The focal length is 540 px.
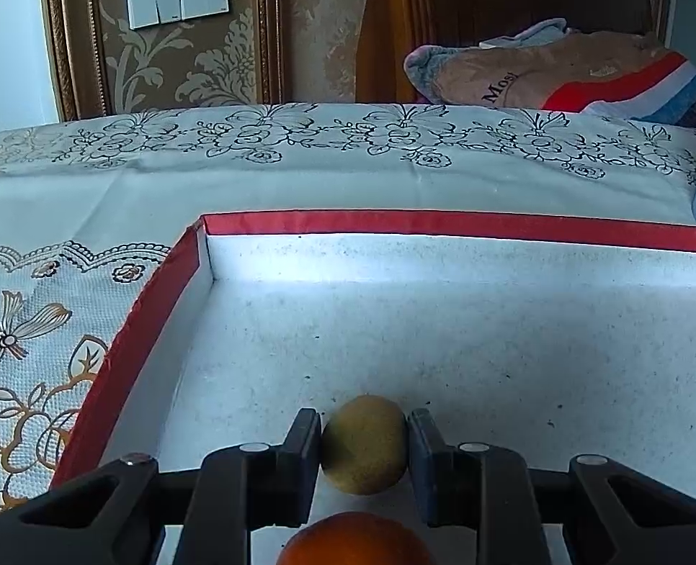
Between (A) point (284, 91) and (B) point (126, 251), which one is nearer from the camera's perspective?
(B) point (126, 251)

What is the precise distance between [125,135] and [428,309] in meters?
0.337

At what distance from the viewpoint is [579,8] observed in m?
1.478

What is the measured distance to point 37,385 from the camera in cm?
19.5

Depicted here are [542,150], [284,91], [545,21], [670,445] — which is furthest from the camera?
[545,21]

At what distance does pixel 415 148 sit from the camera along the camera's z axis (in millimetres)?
396

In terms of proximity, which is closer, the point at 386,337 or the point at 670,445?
the point at 670,445

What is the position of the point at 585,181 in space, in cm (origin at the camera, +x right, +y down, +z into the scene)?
(17.2, -7.4, 36.0)

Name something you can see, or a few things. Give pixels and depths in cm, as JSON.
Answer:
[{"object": "red-rimmed tray", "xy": [484, 227], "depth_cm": 23.8}, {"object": "orange", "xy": [356, 543], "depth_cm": 11.0}, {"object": "brownish-yellow round fruit", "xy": [365, 445], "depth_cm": 13.9}]

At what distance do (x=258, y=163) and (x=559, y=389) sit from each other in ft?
0.852

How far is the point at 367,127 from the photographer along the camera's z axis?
437 mm

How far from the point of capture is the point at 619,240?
0.237 m

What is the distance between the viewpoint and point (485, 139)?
0.415m

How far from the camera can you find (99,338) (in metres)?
0.220

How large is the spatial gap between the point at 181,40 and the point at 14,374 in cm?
72.8

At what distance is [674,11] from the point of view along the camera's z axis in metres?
2.664

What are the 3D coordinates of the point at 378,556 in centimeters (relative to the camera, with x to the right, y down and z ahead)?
(0.6, 5.9, 10.6)

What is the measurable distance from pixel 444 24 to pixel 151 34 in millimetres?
621
